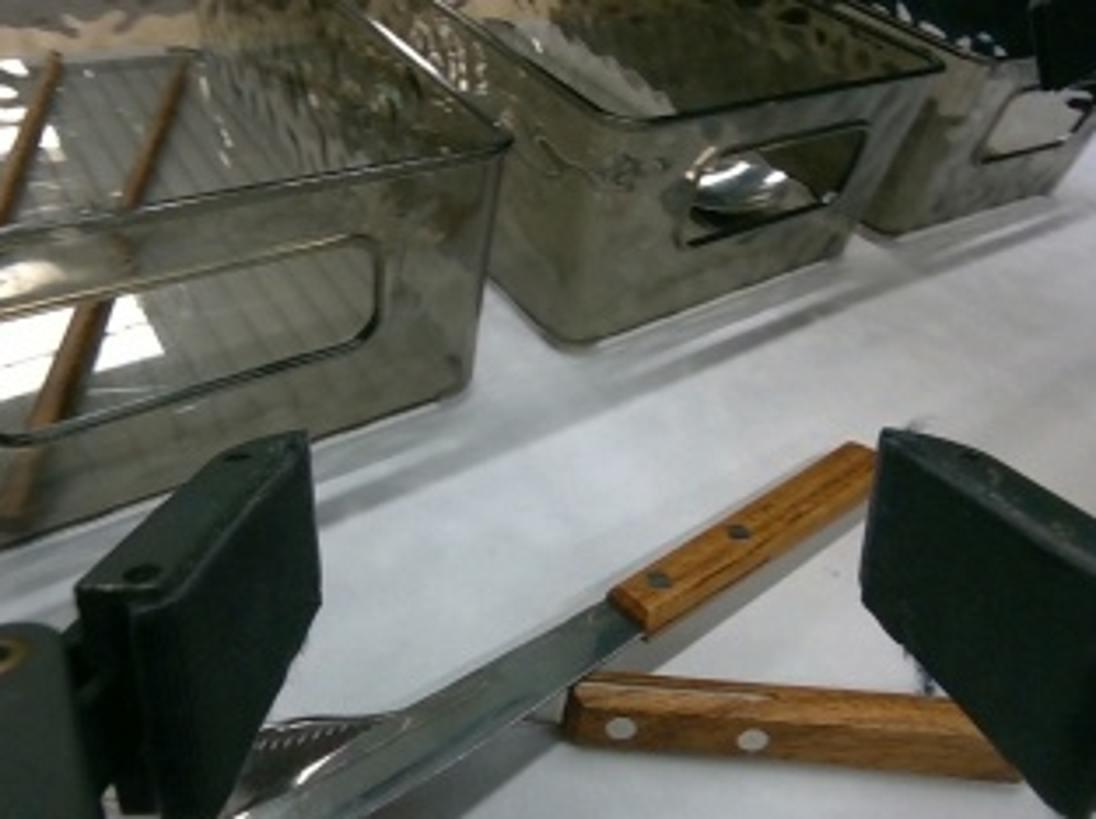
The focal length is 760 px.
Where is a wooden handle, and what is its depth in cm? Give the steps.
Position in the image: (905, 733)
Opposite edges: (790, 759), (796, 689)
Size in the image = sqrt((796 - 790)^2 + (759 - 689)^2) = 70 px
Real size ≈ 1.4 cm
Depth = focal length * real size / size in the image = 760 * 1.4 / 70 = 15.2 cm
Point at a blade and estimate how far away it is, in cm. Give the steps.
Position in the image: (400, 754)
Opposite edges: (409, 708), (444, 765)
Size in the image = sqrt((444 - 409)^2 + (765 - 708)^2) = 67 px
Real size ≈ 1.2 cm
Depth = focal length * real size / size in the image = 760 * 1.2 / 67 = 13.6 cm
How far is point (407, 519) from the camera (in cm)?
18.8
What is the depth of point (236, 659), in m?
0.08
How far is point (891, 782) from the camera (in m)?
0.16
